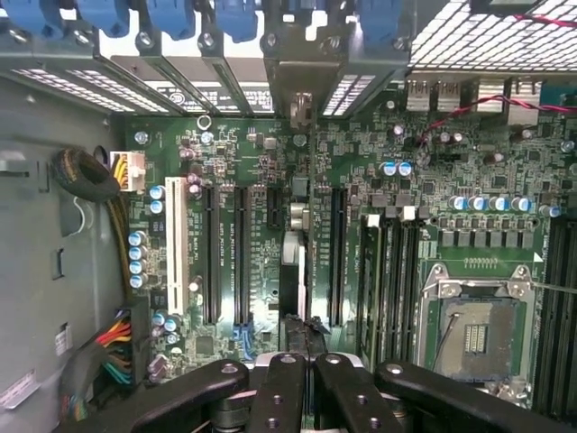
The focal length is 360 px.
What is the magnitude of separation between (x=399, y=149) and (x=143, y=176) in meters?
0.16

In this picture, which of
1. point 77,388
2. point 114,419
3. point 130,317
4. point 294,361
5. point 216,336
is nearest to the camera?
point 114,419

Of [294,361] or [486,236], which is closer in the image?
[294,361]

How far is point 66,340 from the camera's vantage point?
7.10 inches

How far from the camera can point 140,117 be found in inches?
8.74

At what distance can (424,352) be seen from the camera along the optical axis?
0.779 feet

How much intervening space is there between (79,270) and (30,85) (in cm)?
9.5

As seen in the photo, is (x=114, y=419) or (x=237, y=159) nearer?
(x=114, y=419)

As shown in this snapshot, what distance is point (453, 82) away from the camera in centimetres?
20.1

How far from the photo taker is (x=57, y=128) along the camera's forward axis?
16.9 centimetres

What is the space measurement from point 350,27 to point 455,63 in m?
0.09

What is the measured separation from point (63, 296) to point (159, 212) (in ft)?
0.23

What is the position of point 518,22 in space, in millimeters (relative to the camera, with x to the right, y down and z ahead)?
(83, -72, 127)

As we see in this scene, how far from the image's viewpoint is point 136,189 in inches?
8.42

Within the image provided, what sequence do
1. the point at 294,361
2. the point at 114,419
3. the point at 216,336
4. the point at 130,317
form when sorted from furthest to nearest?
the point at 216,336 > the point at 130,317 > the point at 294,361 > the point at 114,419

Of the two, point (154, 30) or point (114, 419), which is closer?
point (114, 419)

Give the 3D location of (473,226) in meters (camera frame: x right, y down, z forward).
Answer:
(0.120, 0.004, 0.228)

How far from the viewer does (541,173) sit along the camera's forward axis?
22.6 cm

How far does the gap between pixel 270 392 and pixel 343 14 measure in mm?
112

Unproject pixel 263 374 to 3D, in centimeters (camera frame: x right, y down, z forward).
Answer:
(-0.7, 4.4, 10.1)

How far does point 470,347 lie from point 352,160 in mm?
149

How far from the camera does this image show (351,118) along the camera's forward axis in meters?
0.22

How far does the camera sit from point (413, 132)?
222 millimetres
